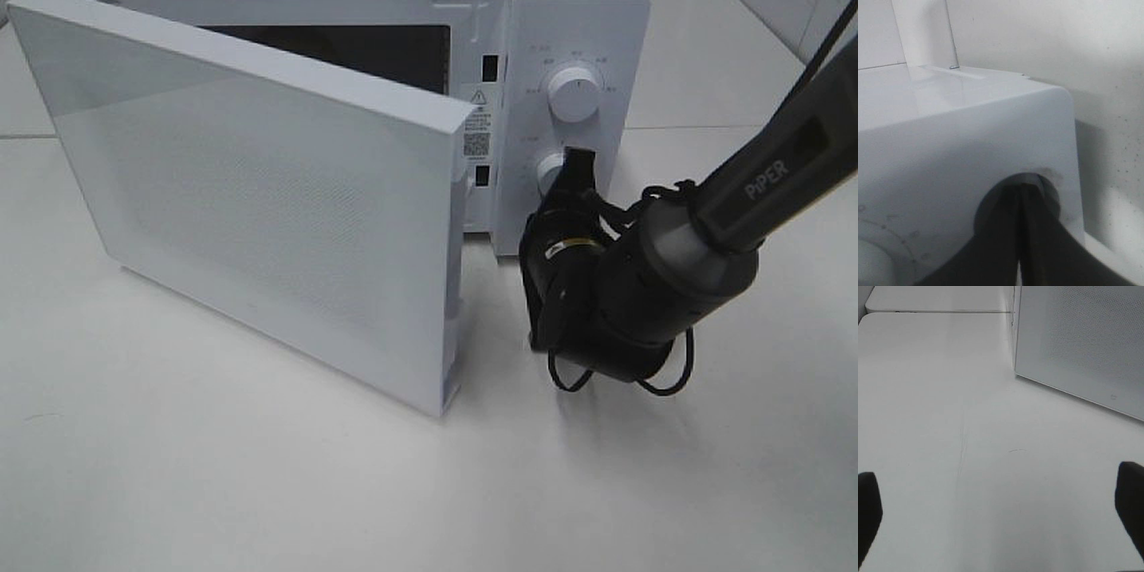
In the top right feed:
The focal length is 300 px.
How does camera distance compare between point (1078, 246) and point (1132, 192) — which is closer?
point (1078, 246)

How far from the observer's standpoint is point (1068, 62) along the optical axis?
13.1 centimetres

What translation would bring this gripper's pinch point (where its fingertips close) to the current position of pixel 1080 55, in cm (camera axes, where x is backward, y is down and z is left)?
(-0.1, -6.3, -2.6)

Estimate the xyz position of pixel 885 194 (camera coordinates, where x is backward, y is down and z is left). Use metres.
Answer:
(-0.092, 0.015, 0.034)

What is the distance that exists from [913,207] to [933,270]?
23 millimetres

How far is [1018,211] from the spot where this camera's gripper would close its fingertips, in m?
0.022

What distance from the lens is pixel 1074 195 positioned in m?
0.119

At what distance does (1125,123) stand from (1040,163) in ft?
0.111

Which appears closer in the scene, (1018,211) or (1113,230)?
(1018,211)

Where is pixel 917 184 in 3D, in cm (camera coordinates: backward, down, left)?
(-9.5, 1.3, 2.6)

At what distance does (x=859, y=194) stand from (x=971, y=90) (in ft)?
0.196

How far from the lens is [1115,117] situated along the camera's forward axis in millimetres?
110

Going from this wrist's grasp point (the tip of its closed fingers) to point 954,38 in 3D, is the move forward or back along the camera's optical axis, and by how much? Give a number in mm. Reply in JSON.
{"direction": "forward", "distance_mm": 203}

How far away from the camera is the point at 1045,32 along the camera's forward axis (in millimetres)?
146

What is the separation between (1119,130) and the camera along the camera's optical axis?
11.0 cm

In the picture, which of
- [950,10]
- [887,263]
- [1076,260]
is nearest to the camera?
[1076,260]

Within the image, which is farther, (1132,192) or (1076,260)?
(1132,192)

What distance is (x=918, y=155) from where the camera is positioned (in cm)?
9.3

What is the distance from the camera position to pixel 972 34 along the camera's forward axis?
0.870ft

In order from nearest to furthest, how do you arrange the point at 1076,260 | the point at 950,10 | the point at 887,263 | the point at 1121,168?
1. the point at 1076,260
2. the point at 887,263
3. the point at 1121,168
4. the point at 950,10

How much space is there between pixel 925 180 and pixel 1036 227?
0.122 feet

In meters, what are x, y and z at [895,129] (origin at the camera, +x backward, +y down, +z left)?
(-0.089, -0.004, 0.031)

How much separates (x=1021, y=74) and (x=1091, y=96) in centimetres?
6.4

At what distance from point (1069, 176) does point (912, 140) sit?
0.197ft

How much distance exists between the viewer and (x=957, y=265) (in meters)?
0.069

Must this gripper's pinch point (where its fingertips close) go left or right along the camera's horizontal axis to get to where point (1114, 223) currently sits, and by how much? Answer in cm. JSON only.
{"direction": "right", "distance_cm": 4.2}

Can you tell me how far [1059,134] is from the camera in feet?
0.358
